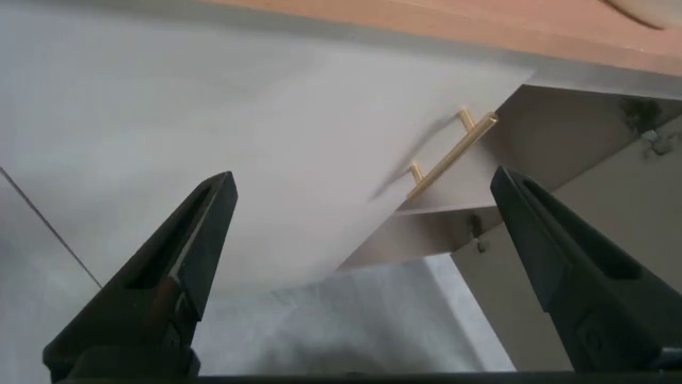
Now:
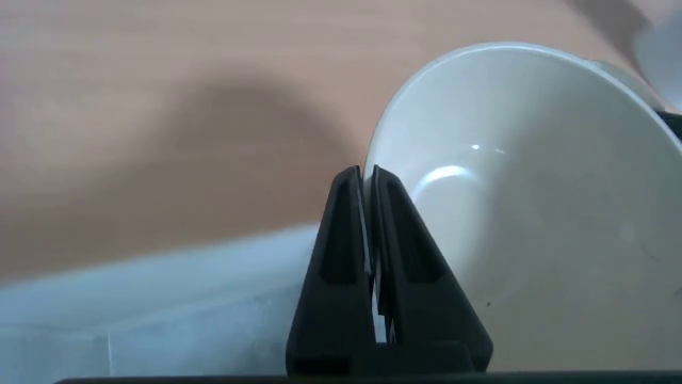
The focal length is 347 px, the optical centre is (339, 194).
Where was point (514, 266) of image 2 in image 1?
out of view
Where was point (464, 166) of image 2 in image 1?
out of view
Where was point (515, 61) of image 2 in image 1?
out of view
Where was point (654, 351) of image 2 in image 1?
out of view
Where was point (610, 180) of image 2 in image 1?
out of view
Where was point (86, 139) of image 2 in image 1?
out of view
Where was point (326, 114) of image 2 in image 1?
out of view
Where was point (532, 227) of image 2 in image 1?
out of view
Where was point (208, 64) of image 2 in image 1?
out of view
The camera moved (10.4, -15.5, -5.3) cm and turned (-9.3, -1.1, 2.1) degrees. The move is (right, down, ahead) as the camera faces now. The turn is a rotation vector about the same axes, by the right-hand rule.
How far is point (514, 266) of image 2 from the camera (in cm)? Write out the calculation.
Match in image 1: out of view, so can't triangulate
Depth by eye ≈ 16.8 cm
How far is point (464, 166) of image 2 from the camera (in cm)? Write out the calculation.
Match in image 1: out of view, so can't triangulate
Depth by eye ≈ 17.2 cm
